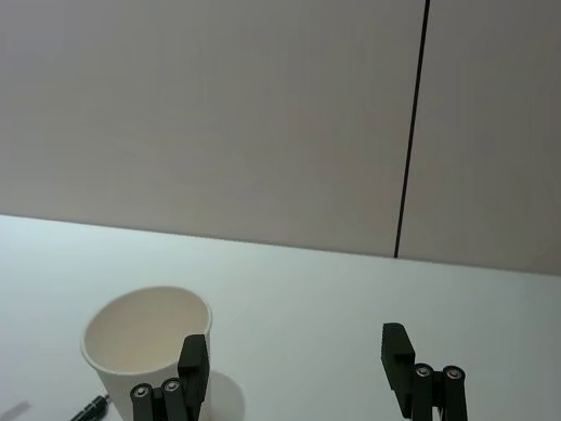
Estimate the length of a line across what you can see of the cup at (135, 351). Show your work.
True size ≈ 9.1 cm
Endpoints: (104, 385), (189, 292)
Apparent size = √((189 - 104)² + (385 - 292)²) = 126 px
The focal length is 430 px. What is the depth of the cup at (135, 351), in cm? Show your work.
Distance from the camera = focal length · true size / apparent size = 430 · 9.1 / 126 = 31.1 cm
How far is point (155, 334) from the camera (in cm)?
35.2
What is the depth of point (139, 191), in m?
0.601
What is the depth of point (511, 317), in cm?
46.0
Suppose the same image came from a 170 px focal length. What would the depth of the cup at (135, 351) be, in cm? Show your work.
Distance from the camera = focal length · true size / apparent size = 170 · 9.1 / 126 = 12.3 cm
